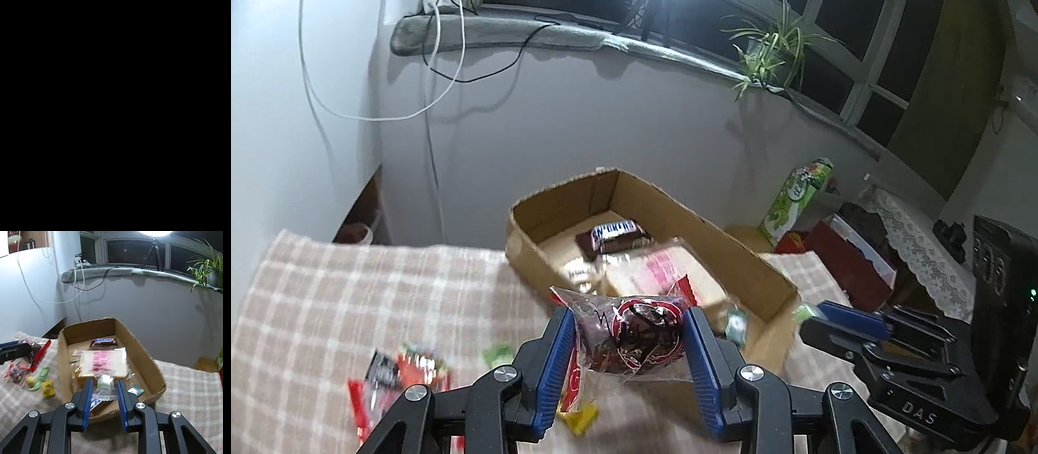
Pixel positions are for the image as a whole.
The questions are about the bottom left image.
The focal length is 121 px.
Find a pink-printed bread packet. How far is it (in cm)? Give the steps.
Location: (102, 362)
Edges: (78, 365), (126, 363)
Span in pixels = sqrt((126 - 78)^2 + (365 - 363)^2) = 48 px
Physical span: about 10.0 cm
Distance = focal length * physical span / span in pixels = 121 * 10.0 / 48 = 25.2 cm
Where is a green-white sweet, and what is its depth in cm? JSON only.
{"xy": [105, 385], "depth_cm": 12.5}
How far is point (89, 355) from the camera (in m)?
0.255
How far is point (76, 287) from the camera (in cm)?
59.5
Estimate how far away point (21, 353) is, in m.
0.130
